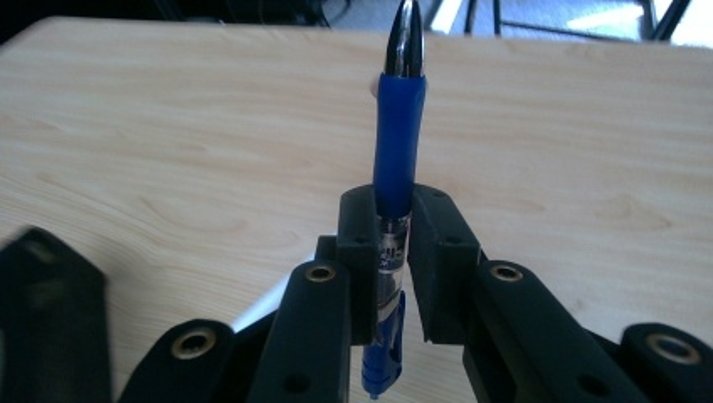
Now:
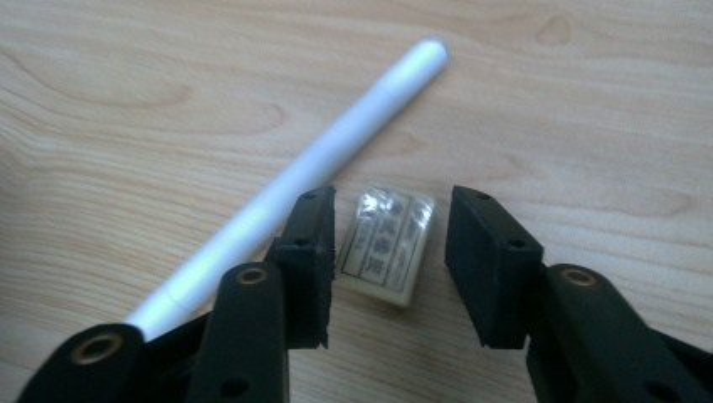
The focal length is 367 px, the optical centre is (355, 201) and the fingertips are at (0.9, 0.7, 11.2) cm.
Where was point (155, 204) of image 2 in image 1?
[222, 287]
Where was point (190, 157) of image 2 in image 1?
[242, 260]
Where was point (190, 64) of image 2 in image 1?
[246, 208]
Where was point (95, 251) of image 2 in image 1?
[187, 313]
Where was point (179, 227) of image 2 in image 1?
[235, 301]
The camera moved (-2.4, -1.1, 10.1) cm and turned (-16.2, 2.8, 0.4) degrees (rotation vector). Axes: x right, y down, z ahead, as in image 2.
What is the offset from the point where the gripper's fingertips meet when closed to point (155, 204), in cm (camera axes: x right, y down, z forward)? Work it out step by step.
In image 1: (222, 287)
Lens distortion: small
Corrected for the turn = (222, 287) rotated by (16.2, -2.8, -0.4) degrees = (205, 183)
Shift in x = 205 - 155 = 50 px
Pixels from centre = 205 - 355 = -150 px
Depth = (focal length * move right - pixels from centre * move ahead) / shift = (367 * (-2.4) - (-150) * 10.1) / 50 = (-880.8 - (-1515)) / 50 = 634.2 / 50 = 12.7 cm
Right of the camera = (x - centre x) * depth / focal length = (155 - 355) * 12.7 / 367 = -6.9 cm
Down from the camera = (y - centre y) * depth / focal length = (204 - 201) * 12.7 / 367 = 0.1 cm
Offset = (right, down, depth) - fingertips = (-6.9, 0.1, 12.7) - (0.9, 0.7, 11.2) = (-7.8, -0.6, 1.5) cm
Is that point where the fingertips would close? no
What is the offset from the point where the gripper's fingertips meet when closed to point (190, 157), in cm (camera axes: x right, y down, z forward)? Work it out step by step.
In image 1: (242, 260)
Lens distortion: small
Corrected for the turn = (242, 260) rotated by (16.2, -2.8, -0.4) degrees = (223, 156)
Shift in x = 223 - 190 = 33 px
Pixels from centre = 223 - 355 = -132 px
Depth = (focal length * move right - pixels from centre * move ahead) / shift = (367 * (-2.4) - (-132) * 10.1) / 33 = (-880.8 - (-1333.2)) / 33 = 452.4 / 33 = 13.7 cm
Right of the camera = (x - centre x) * depth / focal length = (190 - 355) * 13.7 / 367 = -6.2 cm
Down from the camera = (y - centre y) * depth / focal length = (157 - 201) * 13.7 / 367 = -1.6 cm
Offset = (right, down, depth) - fingertips = (-6.2, -1.6, 13.7) - (0.9, 0.7, 11.2) = (-7.1, -2.3, 2.5) cm
Is that point where the fingertips would close? no
